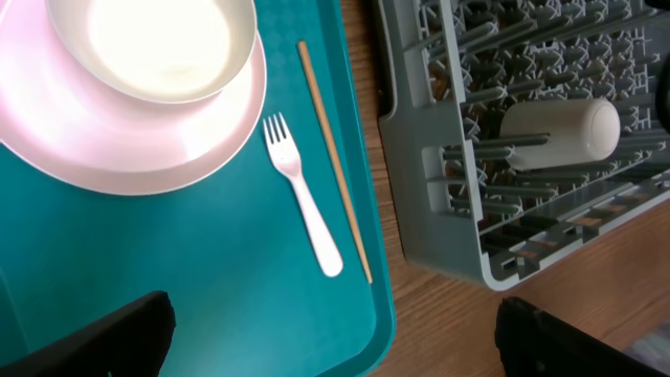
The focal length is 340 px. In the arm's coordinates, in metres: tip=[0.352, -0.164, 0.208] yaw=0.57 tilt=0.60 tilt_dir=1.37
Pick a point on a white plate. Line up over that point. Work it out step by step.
White plate: at (124, 146)
Spot straight below the gripper: (227, 219)
Error right in the picture ≈ -0.075 m
Error up in the picture ≈ 0.057 m
Picture right, in the arm's axes = (cos(yaw), sin(yaw)) = (cos(0.57), sin(0.57)) = (0.842, 0.540)
Picture up, in the arm's axes = (-sin(yaw), cos(yaw)) = (-0.540, 0.842)
Move = error right · picture right + error up · picture up = -0.075 · (0.842, 0.540) + 0.057 · (-0.540, 0.842) = (-0.094, 0.007) m
Target = tip + move = (0.352, -0.164) + (-0.094, 0.007) = (0.258, -0.157) m
Length of the move = √((-0.094)² + 0.007²) = 0.094 m
Already lined up (within 0.02 m)? 0.094 ≥ 0.02, so no
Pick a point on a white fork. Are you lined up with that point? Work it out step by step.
White fork: at (285, 155)
Spot straight below the gripper: (227, 219)
Error right in the picture ≈ 0.048 m
Error up in the picture ≈ 0.055 m
Picture right, in the arm's axes = (cos(yaw), sin(yaw)) = (cos(0.57), sin(0.57)) = (0.842, 0.540)
Picture up, in the arm's axes = (-sin(yaw), cos(yaw)) = (-0.540, 0.842)
Move = error right · picture right + error up · picture up = 0.048 · (0.842, 0.540) + 0.055 · (-0.540, 0.842) = (0.011, 0.072) m
Target = tip + move = (0.352, -0.164) + (0.011, 0.072) = (0.363, -0.092) m
Length of the move = √(0.011² + 0.072²) = 0.073 m
Lined up (within 0.02 m)? 0.073 ≥ 0.02, so no
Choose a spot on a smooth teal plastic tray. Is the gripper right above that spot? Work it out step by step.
Smooth teal plastic tray: at (205, 242)
Spot straight below the gripper: (227, 219)
Error right in the picture ≈ -0.017 m
Error up in the picture ≈ -0.019 m
Picture right, in the arm's axes = (cos(yaw), sin(yaw)) = (cos(0.57), sin(0.57)) = (0.842, 0.540)
Picture up, in the arm's axes = (-sin(yaw), cos(yaw)) = (-0.540, 0.842)
Move = error right · picture right + error up · picture up = -0.017 · (0.842, 0.540) + (-0.019) · (-0.540, 0.842) = (-0.004, -0.025) m
Target = tip + move = (0.352, -0.164) + (-0.004, -0.025) = (0.348, -0.189) m
Length of the move = √((-0.004)² + (-0.025)²) = 0.025 m
Lined up (within 0.02 m)? 0.025 ≥ 0.02, so no
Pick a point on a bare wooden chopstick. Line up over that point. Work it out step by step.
Bare wooden chopstick: at (306, 58)
Spot straight below the gripper: (227, 219)
Error right in the picture ≈ 0.066 m
Error up in the picture ≈ 0.142 m
Picture right, in the arm's axes = (cos(yaw), sin(yaw)) = (cos(0.57), sin(0.57)) = (0.842, 0.540)
Picture up, in the arm's axes = (-sin(yaw), cos(yaw)) = (-0.540, 0.842)
Move = error right · picture right + error up · picture up = 0.066 · (0.842, 0.540) + 0.142 · (-0.540, 0.842) = (-0.021, 0.155) m
Target = tip + move = (0.352, -0.164) + (-0.021, 0.155) = (0.331, -0.009) m
Length of the move = √((-0.021)² + 0.155²) = 0.156 m
Already lined up (within 0.02 m)? 0.156 ≥ 0.02, so no
